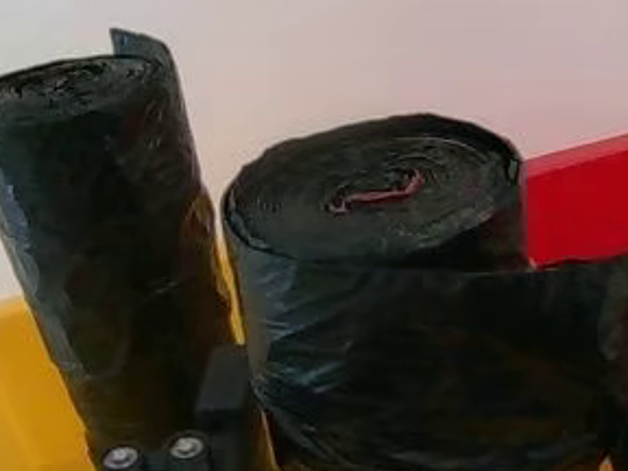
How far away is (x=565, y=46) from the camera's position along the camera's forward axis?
0.41 meters

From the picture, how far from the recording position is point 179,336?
0.693ft

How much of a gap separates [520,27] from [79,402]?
0.28m

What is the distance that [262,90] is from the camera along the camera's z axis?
0.38 m

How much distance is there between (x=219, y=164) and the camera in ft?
1.29

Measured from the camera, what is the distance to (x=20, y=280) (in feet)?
0.69

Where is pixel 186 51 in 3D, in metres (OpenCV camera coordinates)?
(-0.051, -0.075, 0.370)

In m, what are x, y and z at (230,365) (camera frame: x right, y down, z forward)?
(-0.016, 0.025, 0.165)

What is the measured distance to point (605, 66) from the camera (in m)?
0.42

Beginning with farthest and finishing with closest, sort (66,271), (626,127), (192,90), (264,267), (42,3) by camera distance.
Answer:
(626,127)
(192,90)
(42,3)
(66,271)
(264,267)

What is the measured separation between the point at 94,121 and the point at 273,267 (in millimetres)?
78

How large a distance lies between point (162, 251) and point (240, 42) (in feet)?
0.62

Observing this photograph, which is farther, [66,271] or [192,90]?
[192,90]

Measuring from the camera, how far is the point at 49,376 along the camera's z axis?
318 millimetres

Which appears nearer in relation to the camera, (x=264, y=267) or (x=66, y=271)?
(x=264, y=267)

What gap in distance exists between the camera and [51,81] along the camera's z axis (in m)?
0.21

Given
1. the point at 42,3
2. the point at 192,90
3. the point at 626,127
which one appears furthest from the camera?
the point at 626,127

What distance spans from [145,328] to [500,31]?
0.853ft

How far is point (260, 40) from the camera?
1.231 ft

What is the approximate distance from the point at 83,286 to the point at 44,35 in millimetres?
186

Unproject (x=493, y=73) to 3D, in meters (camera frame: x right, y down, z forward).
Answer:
(0.086, -0.077, 0.408)

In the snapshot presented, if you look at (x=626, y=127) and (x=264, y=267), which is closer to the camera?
(x=264, y=267)

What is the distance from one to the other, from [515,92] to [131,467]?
1.043 ft
